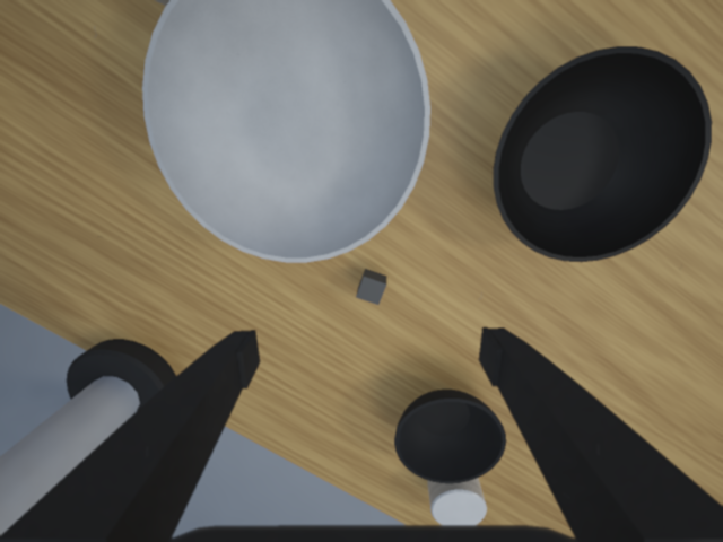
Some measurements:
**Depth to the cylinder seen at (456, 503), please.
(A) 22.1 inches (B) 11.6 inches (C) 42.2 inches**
(B) 11.6 inches

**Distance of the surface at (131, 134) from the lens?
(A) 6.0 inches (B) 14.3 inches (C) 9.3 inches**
(C) 9.3 inches

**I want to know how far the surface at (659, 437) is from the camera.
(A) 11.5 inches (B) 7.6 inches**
(A) 11.5 inches

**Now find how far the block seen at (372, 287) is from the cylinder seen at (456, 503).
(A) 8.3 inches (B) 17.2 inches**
(A) 8.3 inches

